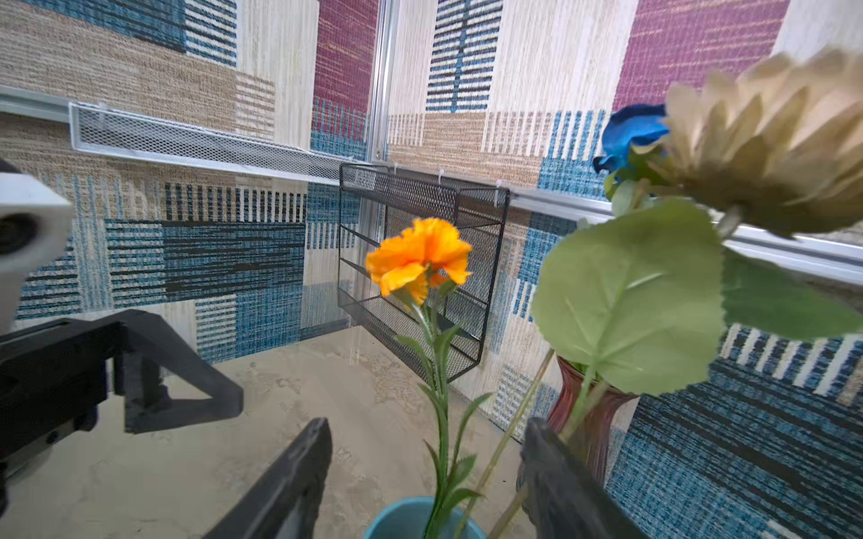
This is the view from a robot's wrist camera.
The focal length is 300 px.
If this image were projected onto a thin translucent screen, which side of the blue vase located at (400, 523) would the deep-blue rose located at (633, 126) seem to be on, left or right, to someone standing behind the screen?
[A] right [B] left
[B] left
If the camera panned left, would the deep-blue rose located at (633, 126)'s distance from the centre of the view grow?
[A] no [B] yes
[B] yes
